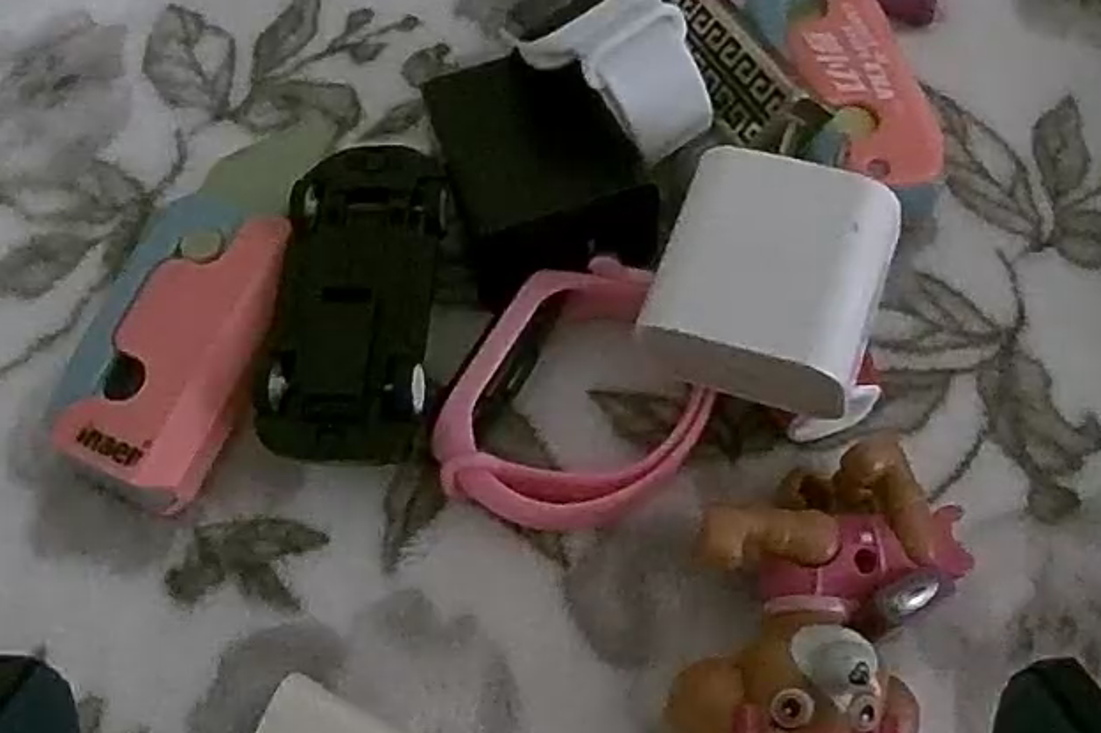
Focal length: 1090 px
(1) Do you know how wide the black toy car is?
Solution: approx. 3.4 cm
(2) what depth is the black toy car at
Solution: approx. 21.8 cm
